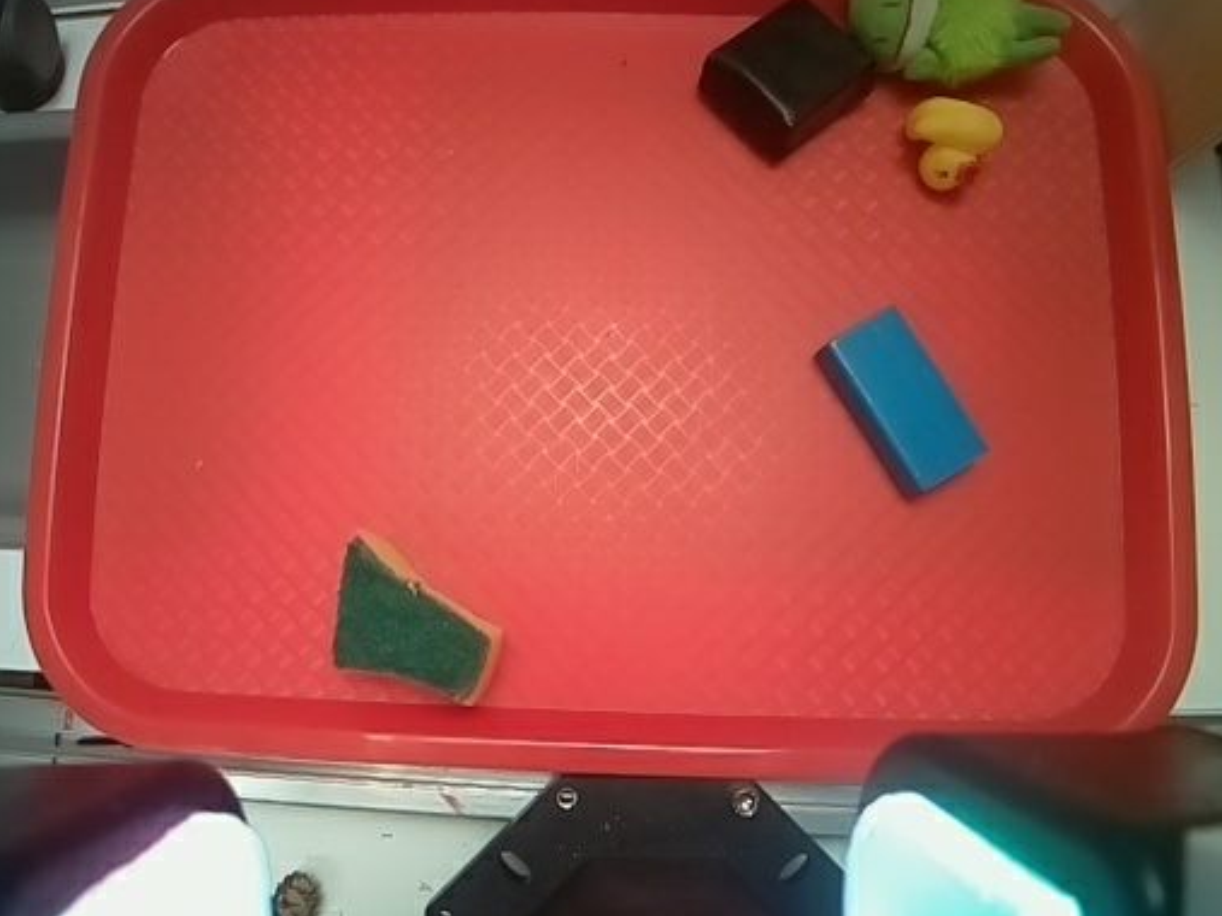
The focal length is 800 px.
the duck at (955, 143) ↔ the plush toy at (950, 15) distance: 48 mm
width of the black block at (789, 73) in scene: 54 mm
